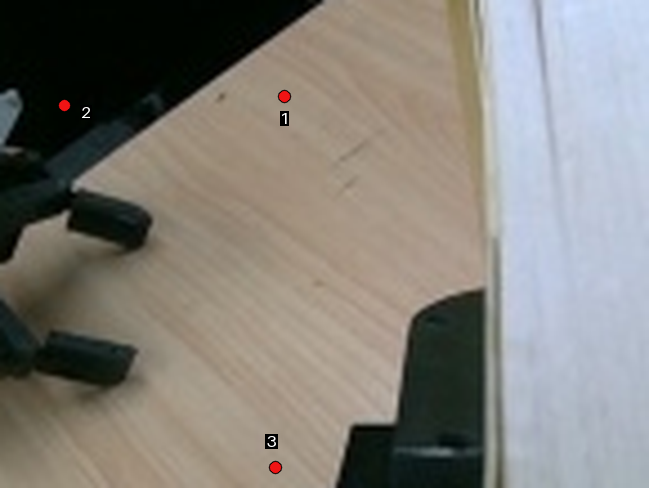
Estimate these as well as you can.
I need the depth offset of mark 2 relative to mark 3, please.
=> 123.0 cm
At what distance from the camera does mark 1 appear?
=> 59.2 cm
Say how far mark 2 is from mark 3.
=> 132.2 cm
